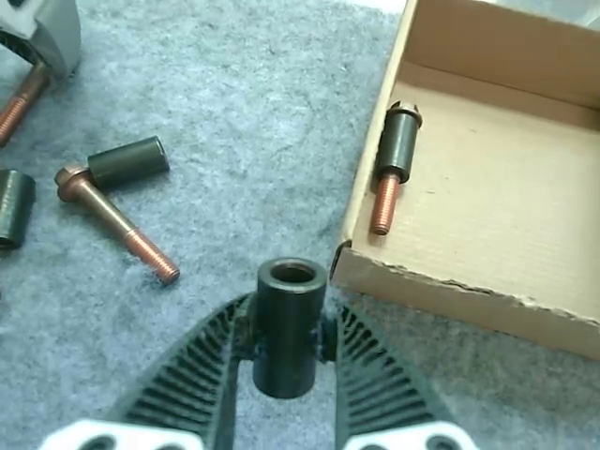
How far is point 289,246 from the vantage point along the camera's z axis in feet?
0.68

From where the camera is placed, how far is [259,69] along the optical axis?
25.2 cm

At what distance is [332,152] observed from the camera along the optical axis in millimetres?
231

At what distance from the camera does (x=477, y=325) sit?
19.7cm

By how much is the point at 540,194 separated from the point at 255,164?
153mm

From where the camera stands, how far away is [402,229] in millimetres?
214

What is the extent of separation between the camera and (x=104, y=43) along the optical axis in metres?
0.25

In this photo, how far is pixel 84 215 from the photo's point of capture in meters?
0.21

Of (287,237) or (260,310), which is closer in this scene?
(260,310)

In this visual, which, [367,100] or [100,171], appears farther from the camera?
[367,100]

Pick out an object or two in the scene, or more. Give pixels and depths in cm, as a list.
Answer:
- black sleeve [292, 348]: 11.6 cm

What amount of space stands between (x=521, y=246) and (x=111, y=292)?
199 millimetres

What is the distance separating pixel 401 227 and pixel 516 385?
0.09 metres

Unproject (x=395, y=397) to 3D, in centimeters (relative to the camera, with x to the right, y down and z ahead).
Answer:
(1.7, 3.5, 8.7)

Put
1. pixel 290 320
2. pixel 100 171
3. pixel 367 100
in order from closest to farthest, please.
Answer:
pixel 290 320 < pixel 100 171 < pixel 367 100

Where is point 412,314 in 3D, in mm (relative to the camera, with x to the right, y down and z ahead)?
(47, 41, 197)

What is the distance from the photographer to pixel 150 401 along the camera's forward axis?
8.3 centimetres

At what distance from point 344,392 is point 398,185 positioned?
0.15 m
